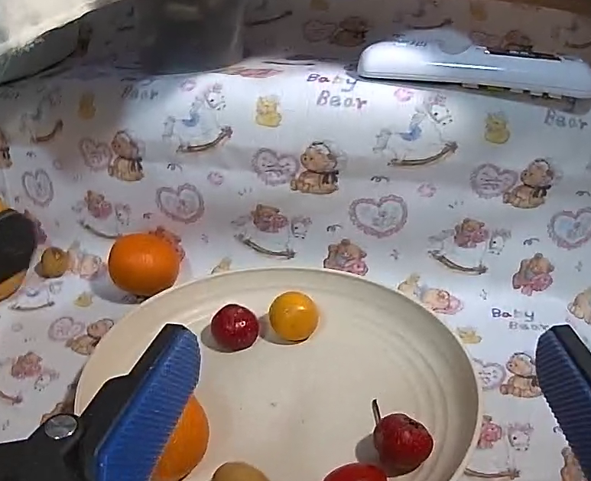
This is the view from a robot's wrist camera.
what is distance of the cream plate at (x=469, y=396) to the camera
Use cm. 20.2 cm
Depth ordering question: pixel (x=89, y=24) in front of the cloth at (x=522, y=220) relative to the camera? nope
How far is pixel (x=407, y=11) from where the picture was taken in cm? 33.9 cm
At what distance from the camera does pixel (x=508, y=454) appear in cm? 19.1 cm
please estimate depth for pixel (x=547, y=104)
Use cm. 23.1 cm
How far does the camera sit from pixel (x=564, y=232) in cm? 27.3 cm
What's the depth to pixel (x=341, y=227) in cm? 30.3 cm
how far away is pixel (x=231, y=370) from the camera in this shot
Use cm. 25.1 cm
